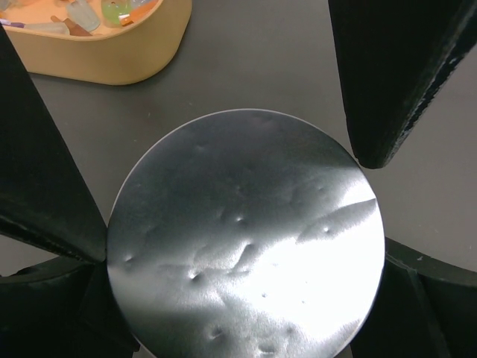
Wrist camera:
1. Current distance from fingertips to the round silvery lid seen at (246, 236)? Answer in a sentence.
The separation between the fingertips and the round silvery lid seen at (246, 236) measures 6.8 cm.
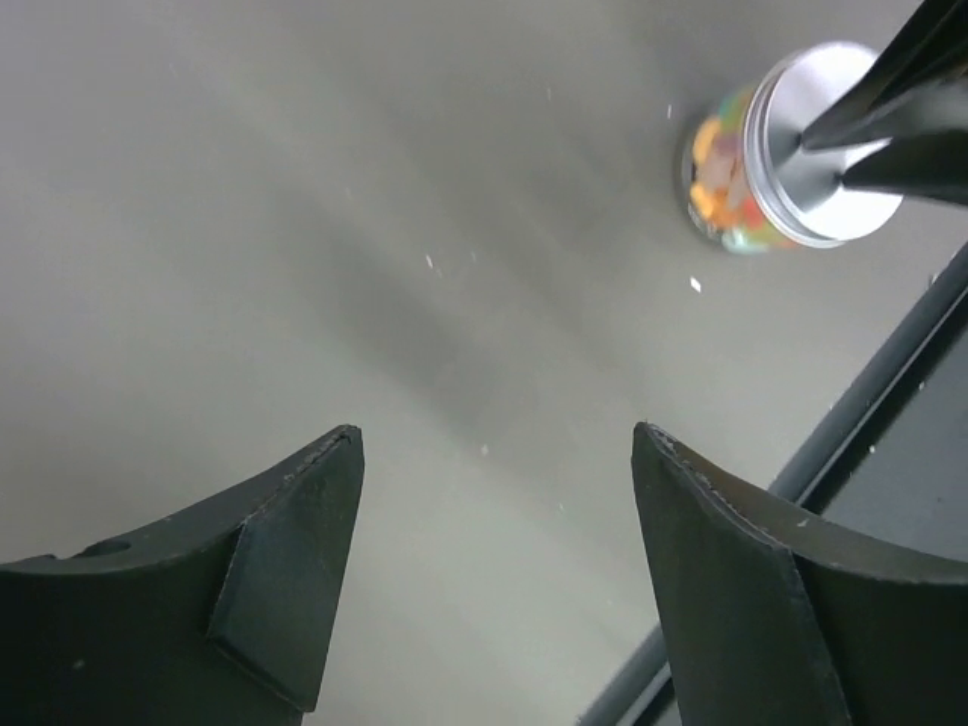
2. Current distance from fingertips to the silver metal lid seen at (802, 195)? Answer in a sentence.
The separation between the fingertips and the silver metal lid seen at (802, 195) measures 18.6 cm.
